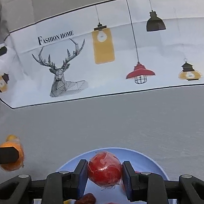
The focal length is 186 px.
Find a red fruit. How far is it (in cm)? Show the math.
Location: (105, 170)
Edge pixels: (105, 151), (105, 187)
Span in the image = 187 - 151 = 36 px
Physical span ≈ 2.8 cm
Distance from the camera = focal length * physical span / span in the image = 186 * 2.8 / 36 = 14.5 cm
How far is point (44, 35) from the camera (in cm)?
55.9
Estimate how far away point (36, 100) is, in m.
0.554
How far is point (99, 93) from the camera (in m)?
0.498
